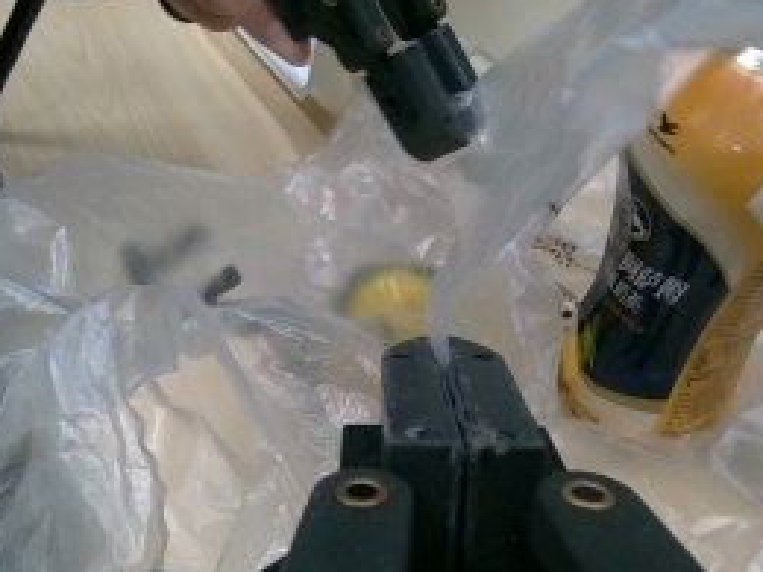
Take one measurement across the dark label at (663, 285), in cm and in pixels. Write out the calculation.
Real size ≈ 3.7 cm
Edges: (602, 267), (720, 302)
Apparent size = √((720 − 602)² + (302 − 267)²) = 123 px
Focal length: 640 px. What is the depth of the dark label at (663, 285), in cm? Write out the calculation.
Depth = focal length × real size / apparent size = 640 × 3.7 / 123 = 19.3 cm
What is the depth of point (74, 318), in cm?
26.9
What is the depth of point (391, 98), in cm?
22.6
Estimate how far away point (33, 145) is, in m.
0.37
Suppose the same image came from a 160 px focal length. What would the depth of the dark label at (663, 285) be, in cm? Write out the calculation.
Depth = focal length × real size / apparent size = 160 × 3.7 / 123 = 4.8 cm
